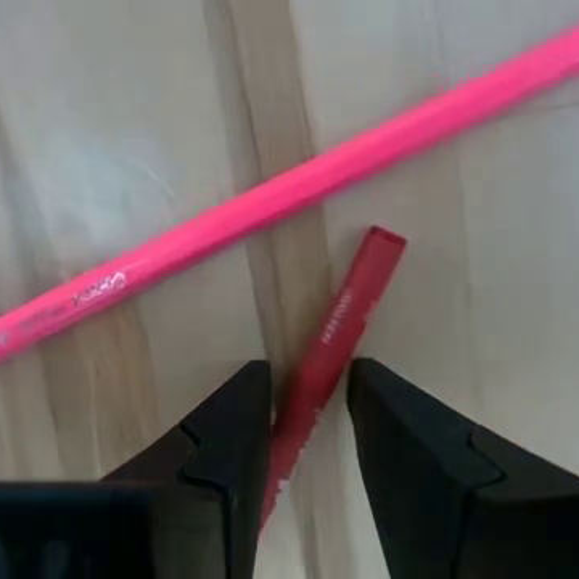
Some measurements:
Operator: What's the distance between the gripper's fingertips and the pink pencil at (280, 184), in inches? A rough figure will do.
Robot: ~2 inches
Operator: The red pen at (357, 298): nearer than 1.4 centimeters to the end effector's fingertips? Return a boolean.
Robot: false
